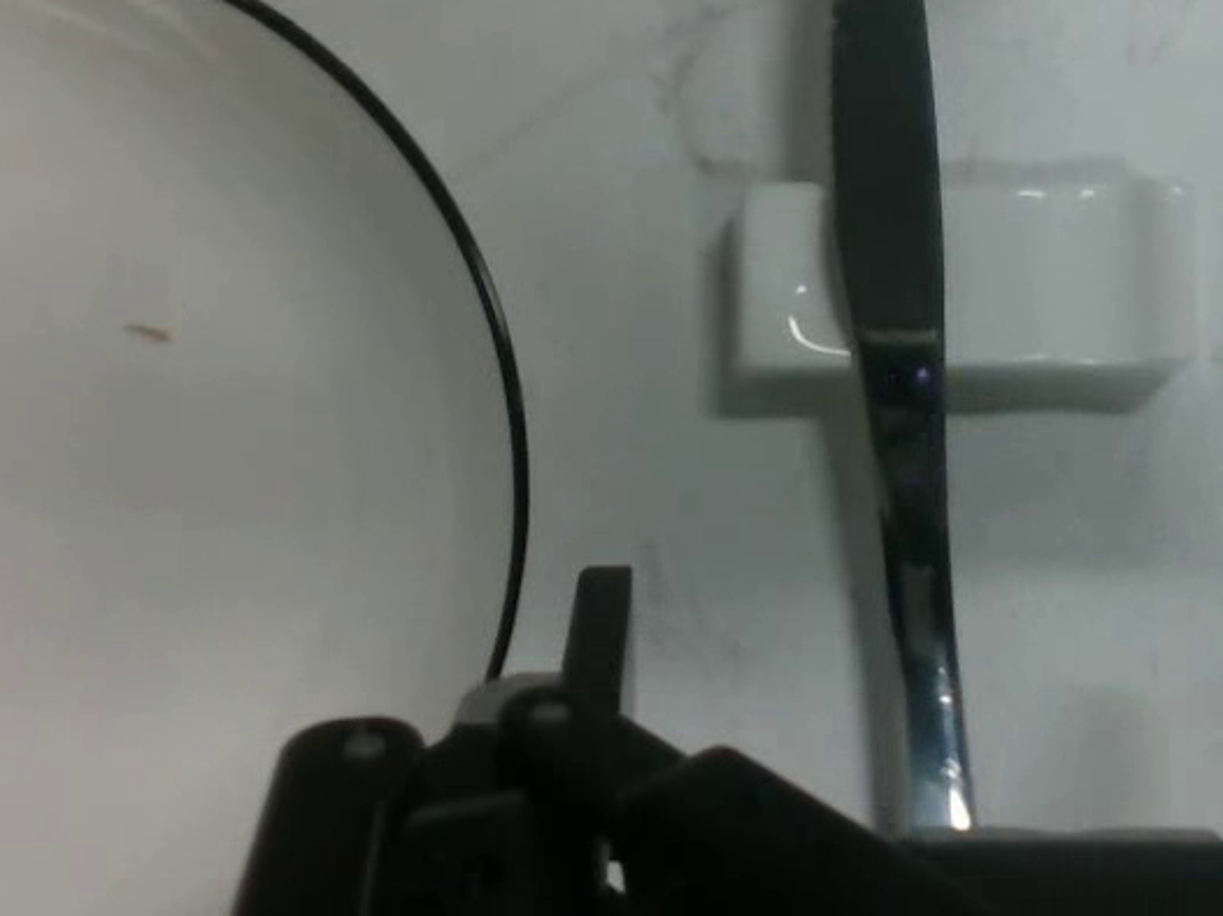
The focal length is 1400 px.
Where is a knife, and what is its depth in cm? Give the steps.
Position in the image: (891, 359)
Opposite edges: (847, 317), (945, 312)
Apparent size = sqrt((945 - 847)**2 + (317 - 312)**2) = 98 px
True size ~ 1.5 cm
Depth = focal length * true size / apparent size = 1400 * 1.5 / 98 = 21.4 cm
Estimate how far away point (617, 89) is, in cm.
24.0
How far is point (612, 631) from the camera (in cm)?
15.4
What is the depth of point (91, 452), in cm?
23.1
